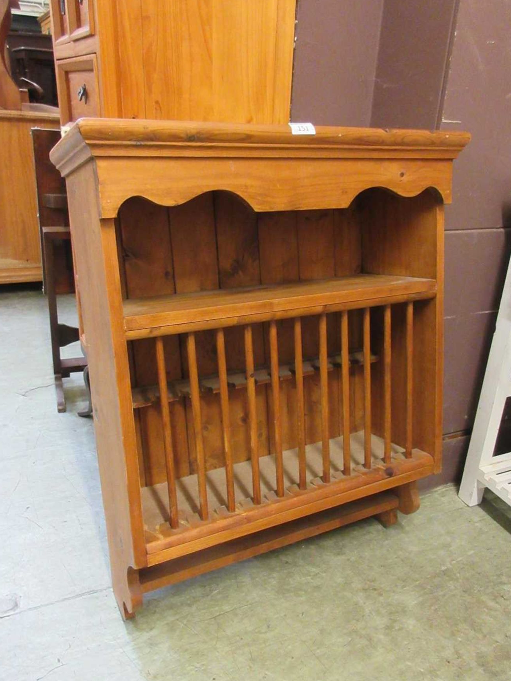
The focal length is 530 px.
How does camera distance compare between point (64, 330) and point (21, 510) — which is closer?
point (21, 510)

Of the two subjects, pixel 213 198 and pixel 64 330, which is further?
pixel 64 330

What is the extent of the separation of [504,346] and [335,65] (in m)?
0.88

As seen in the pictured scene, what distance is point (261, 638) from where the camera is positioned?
1120mm

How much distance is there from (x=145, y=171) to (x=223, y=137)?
0.15 meters

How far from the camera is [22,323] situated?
3414mm

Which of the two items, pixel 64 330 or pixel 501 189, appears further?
pixel 64 330

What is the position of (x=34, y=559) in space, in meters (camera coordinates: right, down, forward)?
(-0.57, 0.57, 1.37)

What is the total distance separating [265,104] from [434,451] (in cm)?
96

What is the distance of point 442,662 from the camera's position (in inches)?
41.7

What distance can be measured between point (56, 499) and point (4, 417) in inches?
27.5

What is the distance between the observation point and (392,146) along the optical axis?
1094 mm

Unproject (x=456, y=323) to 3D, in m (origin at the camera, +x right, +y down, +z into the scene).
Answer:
(0.59, -0.05, 1.54)

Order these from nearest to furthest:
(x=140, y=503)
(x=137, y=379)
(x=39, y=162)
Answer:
(x=140, y=503) → (x=137, y=379) → (x=39, y=162)

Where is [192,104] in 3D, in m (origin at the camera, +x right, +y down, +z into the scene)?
(-0.14, -0.54, 1.20)

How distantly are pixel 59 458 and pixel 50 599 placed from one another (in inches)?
27.0

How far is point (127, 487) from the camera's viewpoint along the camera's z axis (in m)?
0.99

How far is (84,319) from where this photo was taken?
122 cm

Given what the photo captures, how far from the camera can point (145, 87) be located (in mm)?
1154

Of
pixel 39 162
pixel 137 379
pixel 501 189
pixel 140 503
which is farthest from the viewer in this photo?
pixel 39 162

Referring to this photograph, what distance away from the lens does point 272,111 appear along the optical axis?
1.29 metres

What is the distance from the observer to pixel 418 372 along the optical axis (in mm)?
1365

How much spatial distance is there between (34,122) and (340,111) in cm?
305
